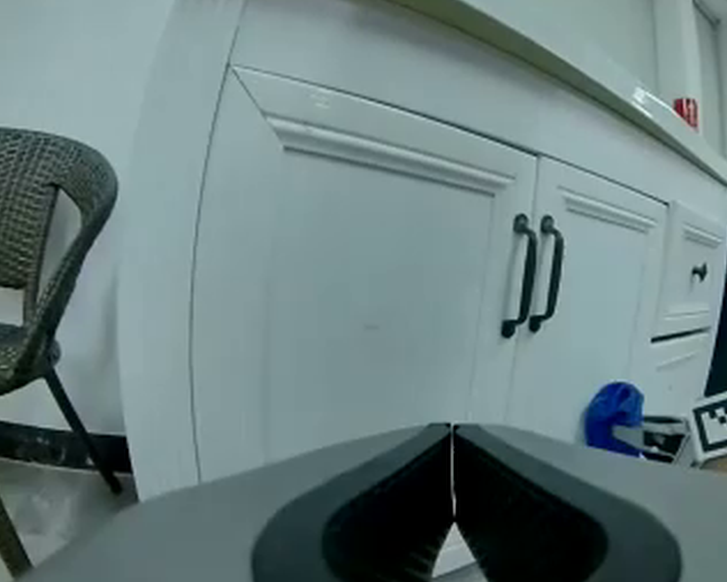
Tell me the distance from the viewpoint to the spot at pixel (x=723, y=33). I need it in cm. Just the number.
131.7
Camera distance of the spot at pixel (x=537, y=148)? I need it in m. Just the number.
0.306
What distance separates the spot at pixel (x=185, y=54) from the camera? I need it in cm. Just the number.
21.0
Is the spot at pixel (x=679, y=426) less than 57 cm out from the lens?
Yep.
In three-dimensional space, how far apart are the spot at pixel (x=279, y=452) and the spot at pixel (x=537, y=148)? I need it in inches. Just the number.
14.7
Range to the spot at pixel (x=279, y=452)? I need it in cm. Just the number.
28.5
